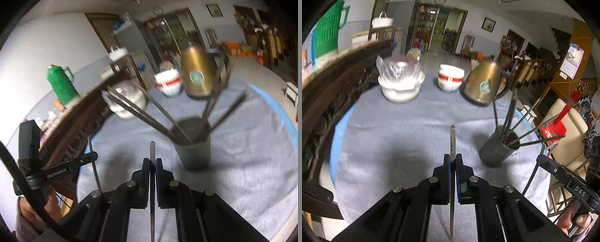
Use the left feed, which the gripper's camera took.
Prompt: How far away does the green flask at (60, 84) sit from the point where this was shot?
1) 22.3 centimetres 2) 48.6 centimetres 3) 105.9 centimetres 4) 231.1 centimetres
Response: 2)

Prompt: what depth is the surface at (195, 93) at
1) 80.8 centimetres 2) 162.4 centimetres 3) 40.2 centimetres
Response: 3)

Prompt: How far off is the utensil holder at (193, 152) from whoever took this picture?
1) 12.8 centimetres 2) 25.6 centimetres 3) 18.1 centimetres 4) 9.0 centimetres
Response: 3)

Prompt: the depth at the surface at (135, 228)?
1) 9.1 centimetres 2) 18.6 centimetres
Response: 2)

Prompt: Could you work out the distance between the utensil holder at (193, 152) and the green flask at (60, 84)?
1) 121.5 centimetres 2) 194.4 centimetres 3) 76.0 centimetres
Response: 3)

Prompt: What's the distance to the surface at (216, 169) from the camera position?
1) 42.2 centimetres 2) 10.9 centimetres 3) 5.5 centimetres 4) 21.4 centimetres
Response: 4)

